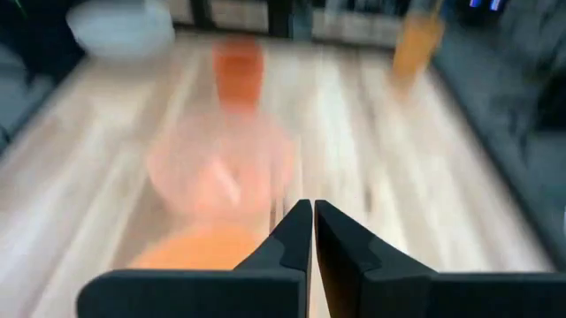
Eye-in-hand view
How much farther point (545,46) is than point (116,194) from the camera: 1831mm.
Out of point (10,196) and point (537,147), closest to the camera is point (10,196).
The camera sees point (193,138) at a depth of 402mm.
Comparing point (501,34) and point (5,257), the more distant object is point (501,34).
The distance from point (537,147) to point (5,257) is 1983mm.
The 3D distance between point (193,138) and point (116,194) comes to 120mm.
